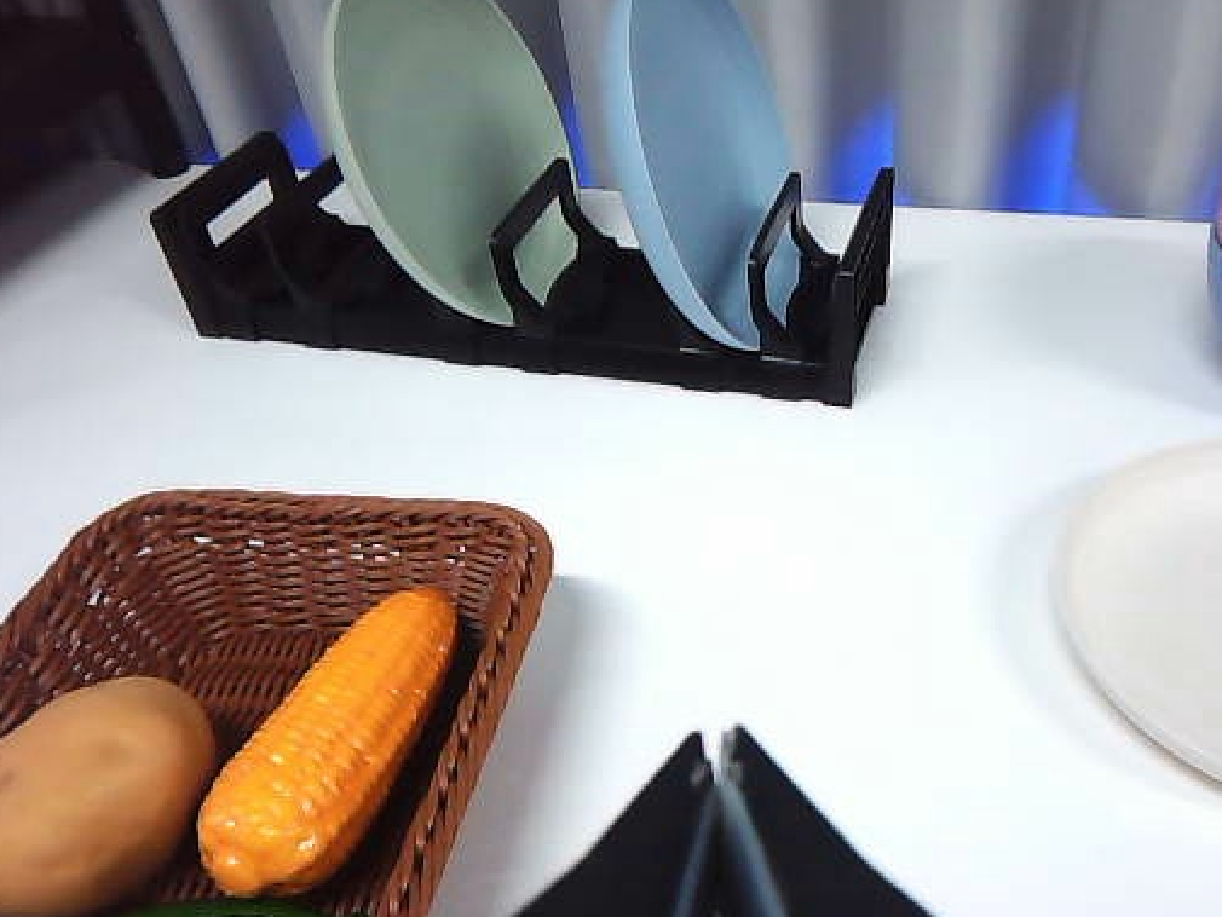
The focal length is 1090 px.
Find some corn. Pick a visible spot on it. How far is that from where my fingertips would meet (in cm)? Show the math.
Where the fingertips would meet: at (727, 812), depth ≈ 12.3 cm
Corn: at (330, 739), depth ≈ 35.7 cm
Forward = object depth - fingertip depth = 35.7 - 12.3 = 23.4 cm
Right of the fingertips ≈ -12.8 cm
Down from the fingertips ≈ 3.2 cm
Straight-line distance = √(forward² + right² + down²) = √(23.4² + (-12.8)² + 3.2²) = 26.9 cm
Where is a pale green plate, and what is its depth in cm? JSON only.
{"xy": [427, 134], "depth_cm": 60.6}
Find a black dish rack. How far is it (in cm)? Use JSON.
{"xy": [531, 301], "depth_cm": 61.2}
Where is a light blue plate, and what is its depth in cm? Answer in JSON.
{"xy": [688, 134], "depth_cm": 58.5}
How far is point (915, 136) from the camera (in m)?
0.732
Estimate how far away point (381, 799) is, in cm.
36.7
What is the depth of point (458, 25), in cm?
62.5
